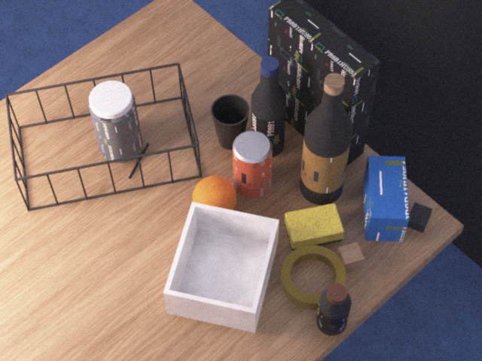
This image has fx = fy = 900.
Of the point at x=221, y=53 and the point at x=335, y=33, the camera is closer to the point at x=335, y=33.
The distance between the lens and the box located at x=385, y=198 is 149 centimeters.
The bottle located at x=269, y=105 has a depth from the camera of 150 centimeters.
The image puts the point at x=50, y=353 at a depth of 144 centimeters.
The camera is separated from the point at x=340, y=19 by 213 centimeters.
